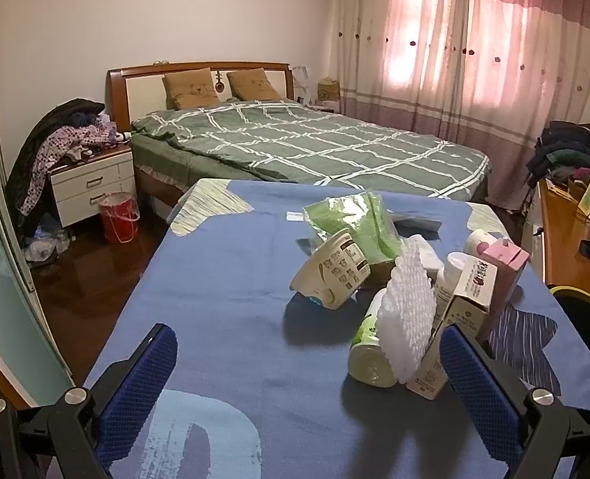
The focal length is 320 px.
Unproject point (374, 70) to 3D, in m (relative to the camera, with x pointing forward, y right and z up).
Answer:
(3.197, 0.881, 1.905)

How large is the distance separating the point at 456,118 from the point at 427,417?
3.290m

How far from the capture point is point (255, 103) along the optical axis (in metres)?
2.548

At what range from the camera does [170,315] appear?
0.338m

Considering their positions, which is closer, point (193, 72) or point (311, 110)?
point (193, 72)

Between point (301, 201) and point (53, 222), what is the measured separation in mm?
1867

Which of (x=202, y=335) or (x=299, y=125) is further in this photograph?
(x=299, y=125)

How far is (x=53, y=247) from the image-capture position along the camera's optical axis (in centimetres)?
158.2

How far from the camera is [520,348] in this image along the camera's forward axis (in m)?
0.307

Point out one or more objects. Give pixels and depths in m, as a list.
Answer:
- green packet (353,219): 0.472 m
- red bucket (117,217): 1.743 m
- green checked cover (306,141): 1.869 m
- blue cloth (222,314): 0.348 m

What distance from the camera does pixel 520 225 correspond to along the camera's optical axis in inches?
95.16

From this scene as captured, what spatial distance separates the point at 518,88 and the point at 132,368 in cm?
341.9

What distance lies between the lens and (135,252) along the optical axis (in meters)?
1.761

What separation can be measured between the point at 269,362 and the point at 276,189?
1.270ft

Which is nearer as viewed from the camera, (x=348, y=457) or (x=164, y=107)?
(x=348, y=457)

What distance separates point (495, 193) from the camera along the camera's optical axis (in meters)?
2.718

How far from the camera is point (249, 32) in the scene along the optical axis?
261.1 centimetres

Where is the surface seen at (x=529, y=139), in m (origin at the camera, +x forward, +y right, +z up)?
(2.345, 2.214, 0.955)
